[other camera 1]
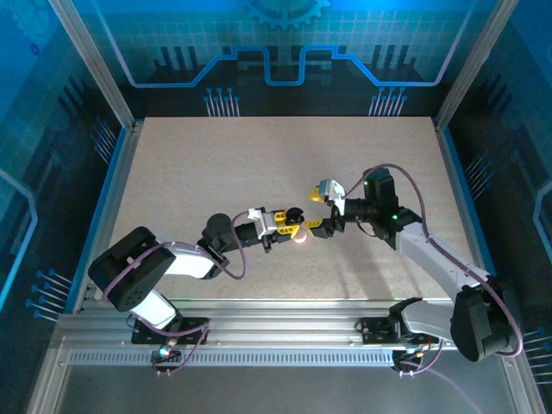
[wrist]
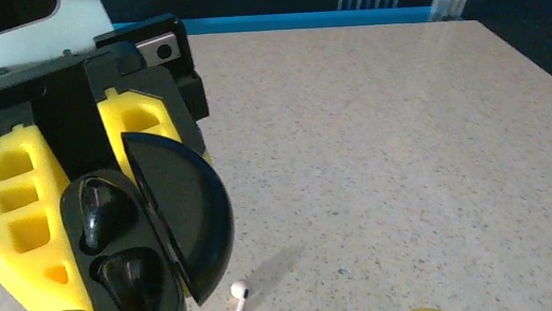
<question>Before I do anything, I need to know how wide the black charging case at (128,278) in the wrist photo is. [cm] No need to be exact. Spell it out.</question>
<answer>four centimetres</answer>
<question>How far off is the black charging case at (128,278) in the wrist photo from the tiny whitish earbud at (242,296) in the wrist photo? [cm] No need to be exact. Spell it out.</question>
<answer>twenty-four centimetres</answer>
